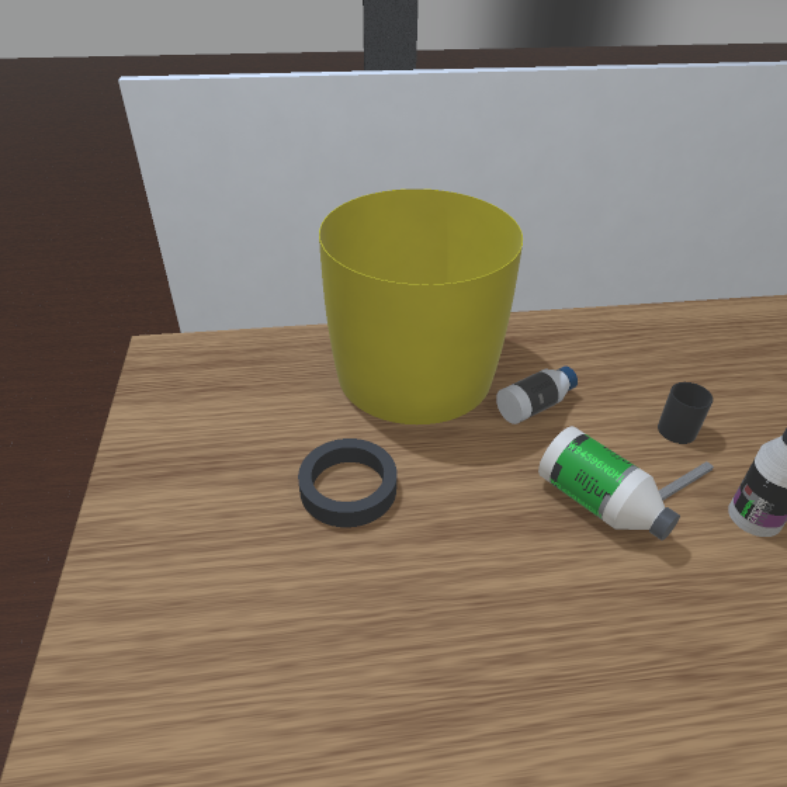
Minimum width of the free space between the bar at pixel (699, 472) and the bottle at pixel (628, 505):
19 mm
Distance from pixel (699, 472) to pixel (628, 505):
144 mm
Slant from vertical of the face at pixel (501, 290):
1 degree
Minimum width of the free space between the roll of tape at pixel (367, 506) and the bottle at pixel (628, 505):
149 mm
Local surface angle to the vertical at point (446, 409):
7 degrees
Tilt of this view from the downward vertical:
49 degrees
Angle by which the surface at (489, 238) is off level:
89 degrees
